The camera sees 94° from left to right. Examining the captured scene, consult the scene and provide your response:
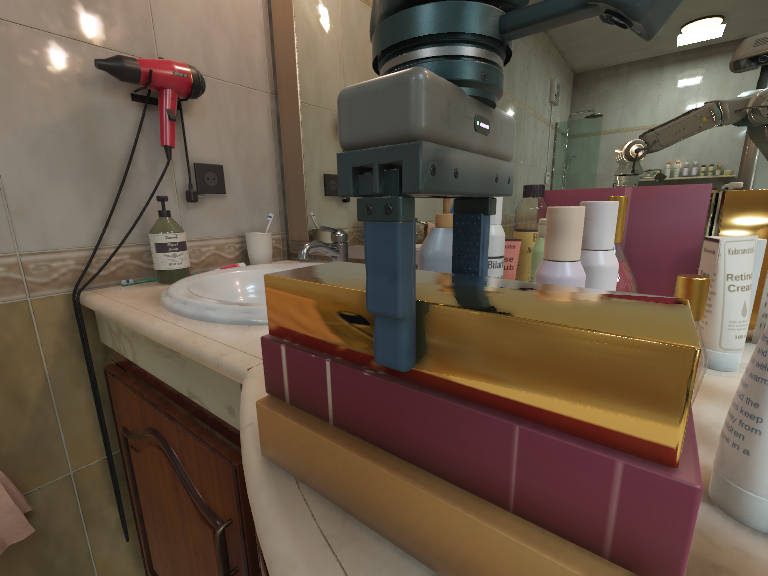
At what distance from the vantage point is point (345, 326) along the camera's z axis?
209 mm

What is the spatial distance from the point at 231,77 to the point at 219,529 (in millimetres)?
1134

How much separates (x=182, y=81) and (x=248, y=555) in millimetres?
1005

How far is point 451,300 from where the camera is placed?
173 mm

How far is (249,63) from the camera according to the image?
43.08 inches

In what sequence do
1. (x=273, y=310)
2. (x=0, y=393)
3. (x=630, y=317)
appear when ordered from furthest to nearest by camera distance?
(x=0, y=393), (x=273, y=310), (x=630, y=317)

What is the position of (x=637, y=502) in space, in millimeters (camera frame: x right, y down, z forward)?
(90, 77, 127)

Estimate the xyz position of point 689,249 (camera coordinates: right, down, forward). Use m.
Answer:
(0.458, -0.058, 0.535)

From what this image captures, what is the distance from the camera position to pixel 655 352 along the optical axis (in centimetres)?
12.0

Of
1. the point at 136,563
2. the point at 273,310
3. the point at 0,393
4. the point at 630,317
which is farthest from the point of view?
the point at 136,563

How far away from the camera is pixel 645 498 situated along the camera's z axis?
0.125 metres

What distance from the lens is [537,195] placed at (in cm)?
59.8

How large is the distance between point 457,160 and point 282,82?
3.887 ft

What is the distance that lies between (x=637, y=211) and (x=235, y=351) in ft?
2.089

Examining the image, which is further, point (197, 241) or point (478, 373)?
point (197, 241)

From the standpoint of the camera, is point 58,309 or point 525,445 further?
point 58,309

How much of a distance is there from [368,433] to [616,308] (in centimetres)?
14.3

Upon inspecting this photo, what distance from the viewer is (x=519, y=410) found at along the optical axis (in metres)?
0.153

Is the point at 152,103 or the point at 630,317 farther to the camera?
the point at 152,103

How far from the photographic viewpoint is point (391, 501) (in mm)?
189

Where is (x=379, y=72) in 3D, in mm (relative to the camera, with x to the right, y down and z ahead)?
(-2, -120, 198)

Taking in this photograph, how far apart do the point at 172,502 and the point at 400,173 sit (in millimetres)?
857

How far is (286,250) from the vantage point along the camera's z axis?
128.9 cm
